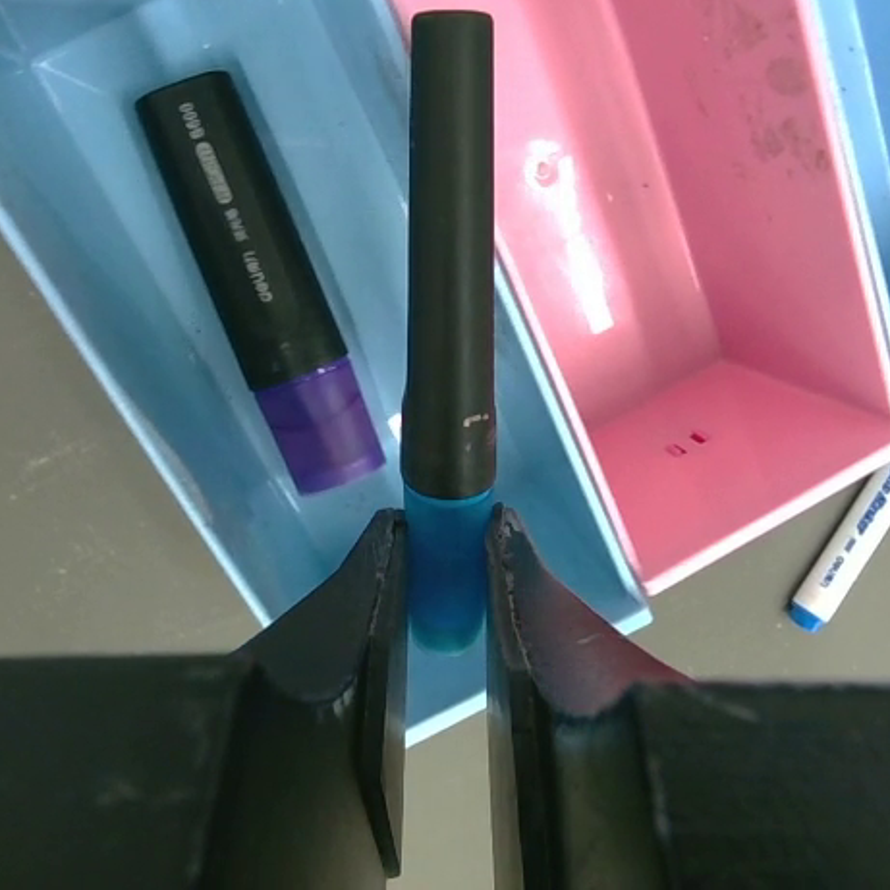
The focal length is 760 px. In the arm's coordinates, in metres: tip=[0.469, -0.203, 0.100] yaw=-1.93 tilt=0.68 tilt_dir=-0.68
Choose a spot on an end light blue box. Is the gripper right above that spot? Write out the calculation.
End light blue box: pixel (27, 60)
Where the gripper would land: (447, 525)
Offset right in the image: about -0.082 m
Offset up in the image: about 0.096 m
Image right, in the arm's axes = (cos(yaw), sin(yaw)) = (cos(-1.93), sin(-1.93)) = (-0.352, -0.936)
Image up, in the arm's axes = (-sin(yaw), cos(yaw)) = (0.936, -0.352)
Move = offset right * image right + offset up * image up = -0.082 * (-0.352, -0.936) + 0.096 * (0.936, -0.352) = (0.119, 0.043) m
Goal = tip + move = (0.469, -0.203) + (0.119, 0.043) = (0.588, -0.160) m
Distance to move = sqrt(0.119^2 + 0.043^2) = 0.127 m
Lined up (within 0.02 m)? 0.127 >= 0.02, so no
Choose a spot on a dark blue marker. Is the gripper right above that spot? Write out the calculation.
Dark blue marker: pixel (446, 402)
Where the gripper would land: (447, 525)
Offset right in the image: about -0.006 m
Offset up in the image: about 0.029 m
Image right, in the arm's axes = (cos(yaw), sin(yaw)) = (cos(-1.93), sin(-1.93)) = (-0.352, -0.936)
Image up, in the arm's axes = (-sin(yaw), cos(yaw)) = (0.936, -0.352)
Move = offset right * image right + offset up * image up = -0.006 * (-0.352, -0.936) + 0.029 * (0.936, -0.352) = (0.029, -0.005) m
Goal = tip + move = (0.469, -0.203) + (0.029, -0.005) = (0.498, -0.208) m
Distance to move = sqrt(0.029^2 + (-0.005)^2) = 0.029 m
Lined up (within 0.02 m)? 0.029 >= 0.02, so no
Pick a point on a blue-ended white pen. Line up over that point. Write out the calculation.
Blue-ended white pen: pixel (871, 514)
Where the gripper would land: (447, 525)
Offset right in the image: about 0.171 m
Offset up in the image: about -0.039 m
Image right, in the arm's axes = (cos(yaw), sin(yaw)) = (cos(-1.93), sin(-1.93)) = (-0.352, -0.936)
Image up, in the arm's axes = (-sin(yaw), cos(yaw)) = (0.936, -0.352)
Move = offset right * image right + offset up * image up = 0.171 * (-0.352, -0.936) + (-0.039) * (0.936, -0.352) = (-0.097, -0.146) m
Goal = tip + move = (0.469, -0.203) + (-0.097, -0.146) = (0.372, -0.349) m
Distance to move = sqrt((-0.097)^2 + (-0.146)^2) = 0.175 m
Already lined up (within 0.02 m)? 0.175 >= 0.02, so no
